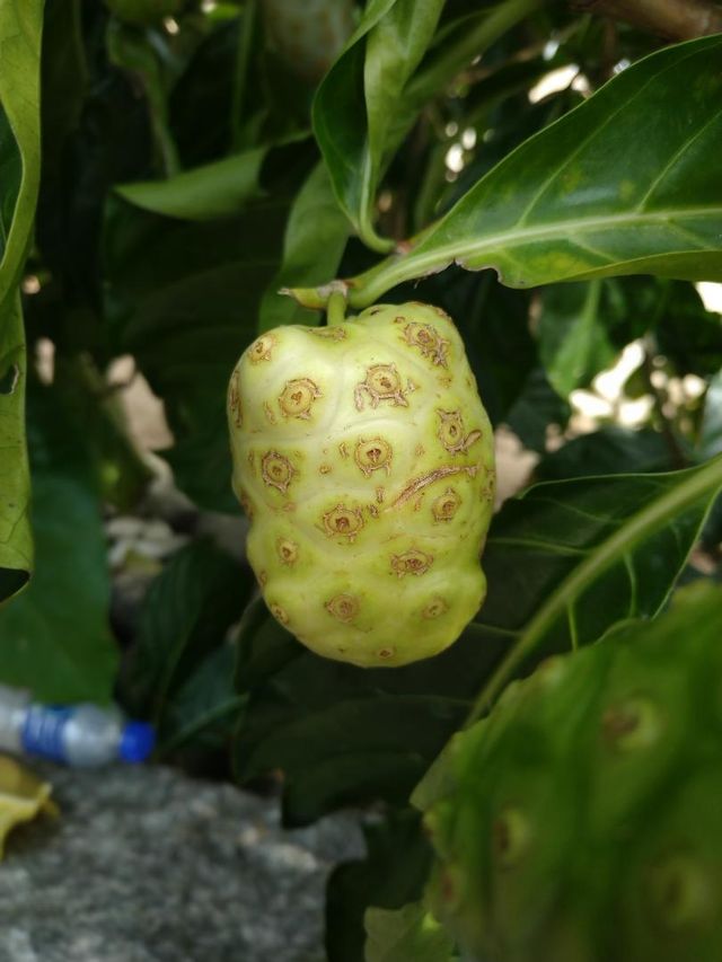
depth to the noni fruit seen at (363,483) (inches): 16.2
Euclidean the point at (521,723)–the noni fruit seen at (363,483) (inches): 2.9
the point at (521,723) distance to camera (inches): 14.8
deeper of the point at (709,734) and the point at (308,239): point at (308,239)
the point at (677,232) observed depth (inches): 17.9
